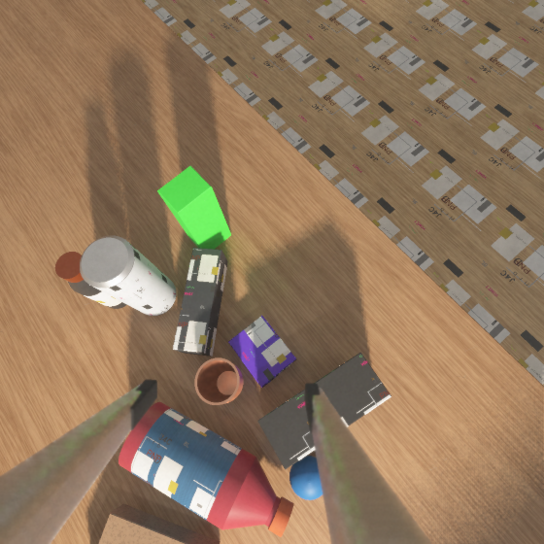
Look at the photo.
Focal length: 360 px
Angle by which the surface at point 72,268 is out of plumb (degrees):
90
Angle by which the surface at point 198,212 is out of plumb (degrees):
0
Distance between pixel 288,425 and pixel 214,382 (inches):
5
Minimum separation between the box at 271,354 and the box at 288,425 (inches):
1
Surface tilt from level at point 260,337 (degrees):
0
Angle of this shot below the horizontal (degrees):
71
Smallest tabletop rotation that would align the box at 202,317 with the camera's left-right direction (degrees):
83
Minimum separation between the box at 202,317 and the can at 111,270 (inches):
1
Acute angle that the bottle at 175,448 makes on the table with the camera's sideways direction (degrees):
27
